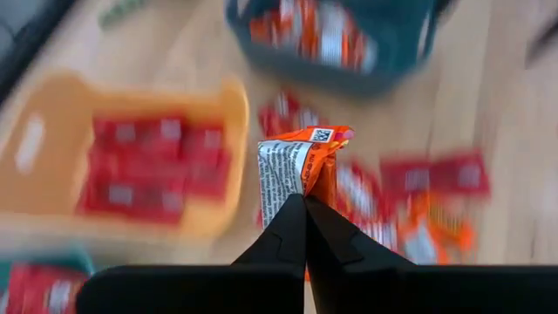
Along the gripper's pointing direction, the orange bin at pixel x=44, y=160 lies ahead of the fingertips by 0.149 m.
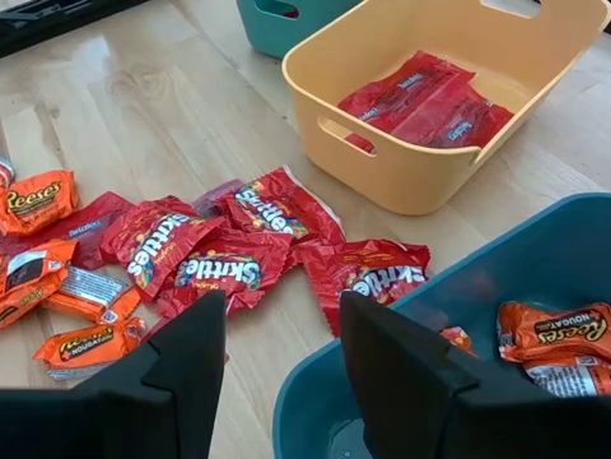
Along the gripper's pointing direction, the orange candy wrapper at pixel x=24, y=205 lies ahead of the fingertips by 0.214 m.
